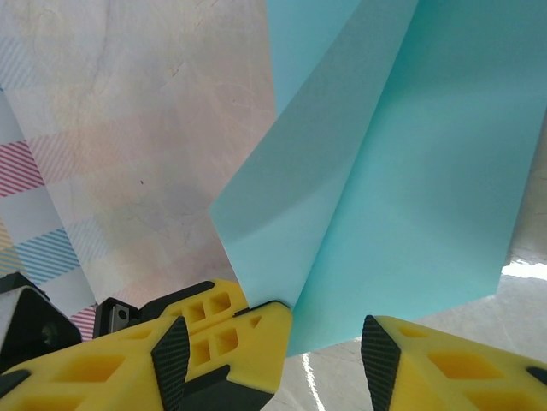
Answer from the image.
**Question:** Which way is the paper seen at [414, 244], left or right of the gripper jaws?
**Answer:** Right.

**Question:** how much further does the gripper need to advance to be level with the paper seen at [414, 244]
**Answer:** 38 mm.

